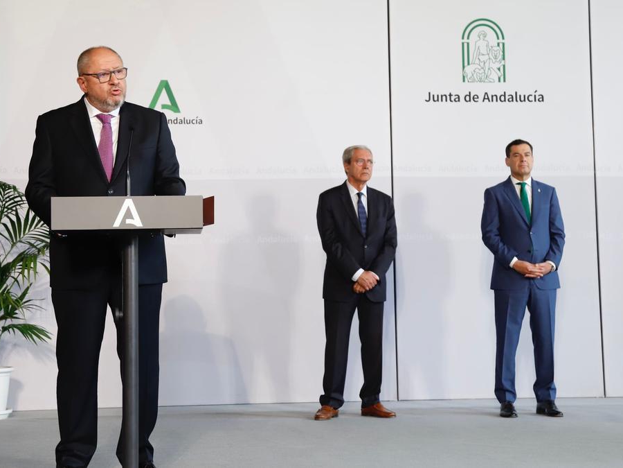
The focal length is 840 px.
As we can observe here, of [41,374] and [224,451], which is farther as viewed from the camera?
[41,374]

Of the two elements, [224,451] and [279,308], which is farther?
[279,308]

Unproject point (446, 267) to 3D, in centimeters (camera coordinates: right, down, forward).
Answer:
(100, 25, 626)

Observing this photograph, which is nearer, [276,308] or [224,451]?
[224,451]

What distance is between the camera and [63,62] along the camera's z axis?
598cm

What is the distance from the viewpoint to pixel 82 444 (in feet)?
10.4

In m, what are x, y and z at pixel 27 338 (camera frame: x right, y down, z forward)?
(-1.90, 0.69, 5.54)

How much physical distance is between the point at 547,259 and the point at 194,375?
2.55 metres

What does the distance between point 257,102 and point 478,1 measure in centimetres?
185

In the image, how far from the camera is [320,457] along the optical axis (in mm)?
3805

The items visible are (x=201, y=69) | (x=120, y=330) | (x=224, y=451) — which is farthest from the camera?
(x=201, y=69)

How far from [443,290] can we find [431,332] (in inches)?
12.5

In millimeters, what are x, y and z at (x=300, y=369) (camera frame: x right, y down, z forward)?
(-83, 981, 6089)

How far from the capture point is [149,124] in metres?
3.25

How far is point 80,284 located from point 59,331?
0.22 metres

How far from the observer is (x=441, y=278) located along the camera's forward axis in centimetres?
624

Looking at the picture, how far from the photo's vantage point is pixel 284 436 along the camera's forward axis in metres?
4.49

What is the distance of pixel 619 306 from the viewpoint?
6364 millimetres

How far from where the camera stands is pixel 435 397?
6158mm

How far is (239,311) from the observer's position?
6076mm

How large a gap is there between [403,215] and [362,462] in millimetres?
2839

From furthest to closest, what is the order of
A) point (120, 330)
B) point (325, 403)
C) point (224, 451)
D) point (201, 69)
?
point (201, 69) > point (325, 403) > point (224, 451) > point (120, 330)

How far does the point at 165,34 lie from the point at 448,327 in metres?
2.98
